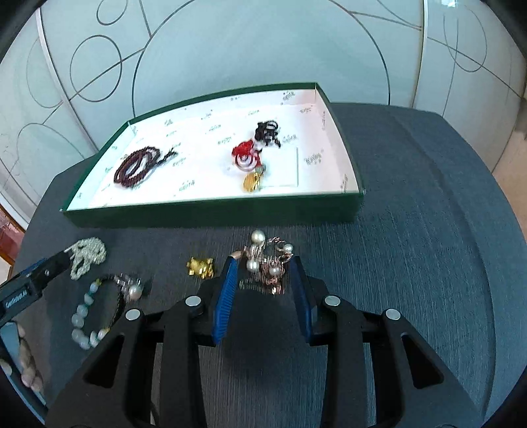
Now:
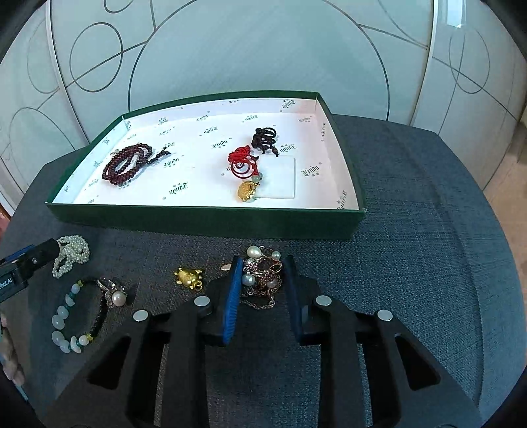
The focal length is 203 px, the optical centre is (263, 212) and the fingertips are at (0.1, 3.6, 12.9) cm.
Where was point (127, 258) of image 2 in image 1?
[142, 254]
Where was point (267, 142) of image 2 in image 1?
[269, 134]
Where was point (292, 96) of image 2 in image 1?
[292, 88]
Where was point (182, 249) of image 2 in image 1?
[194, 241]
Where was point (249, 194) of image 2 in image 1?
[254, 185]
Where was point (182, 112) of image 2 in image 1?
[186, 113]
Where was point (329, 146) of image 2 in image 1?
[330, 133]
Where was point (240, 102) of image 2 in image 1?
[241, 98]
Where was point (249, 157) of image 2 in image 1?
[252, 151]
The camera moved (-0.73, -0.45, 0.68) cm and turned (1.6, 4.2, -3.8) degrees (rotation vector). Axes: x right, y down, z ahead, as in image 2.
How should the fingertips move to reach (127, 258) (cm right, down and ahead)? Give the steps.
In image 1: (142, 254)
Lens distortion: too large to triangulate
Depth by eye ≈ 13.5 cm
Right of the camera ≈ -11.0 cm
Down from the camera ≈ 3.7 cm
Offset = (right, down, depth) - fingertips = (-11.0, 3.7, 13.5) - (0.1, 3.6, 12.9) = (-11.1, 0.1, 0.6) cm
If I closed now, would that point be between the fingertips? no
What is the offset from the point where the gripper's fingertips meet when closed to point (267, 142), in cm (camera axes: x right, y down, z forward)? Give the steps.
In image 1: (269, 134)
Lens distortion: small
Corrected for the turn = (269, 134) rotated by (-1.6, -4.2, 3.8) degrees = (259, 141)
Parallax in x = 259 - 267 = -8 px, too small to triangulate
Depth by eye ≈ 20.4 cm
Right of the camera ≈ 0.4 cm
Down from the camera ≈ -7.4 cm
Offset = (right, down, depth) - fingertips = (0.4, -7.4, 20.4) - (0.1, 3.6, 12.9) = (0.3, -11.0, 7.5) cm
If I closed now, would that point be between the fingertips? no
